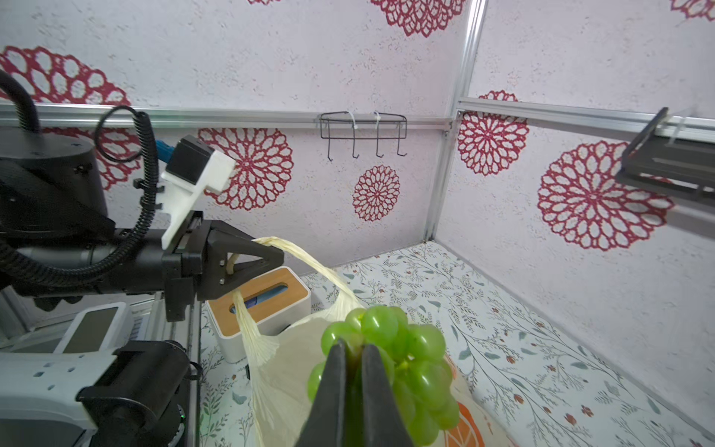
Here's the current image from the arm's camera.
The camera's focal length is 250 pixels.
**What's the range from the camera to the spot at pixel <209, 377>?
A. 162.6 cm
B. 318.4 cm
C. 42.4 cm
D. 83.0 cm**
C

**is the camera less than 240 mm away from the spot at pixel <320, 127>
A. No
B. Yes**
A

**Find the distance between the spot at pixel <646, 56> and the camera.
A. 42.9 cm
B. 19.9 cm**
A

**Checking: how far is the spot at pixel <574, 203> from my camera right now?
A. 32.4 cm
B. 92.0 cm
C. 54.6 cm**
C

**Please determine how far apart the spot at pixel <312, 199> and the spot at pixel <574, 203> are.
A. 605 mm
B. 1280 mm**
A

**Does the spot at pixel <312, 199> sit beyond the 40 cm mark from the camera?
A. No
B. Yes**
B

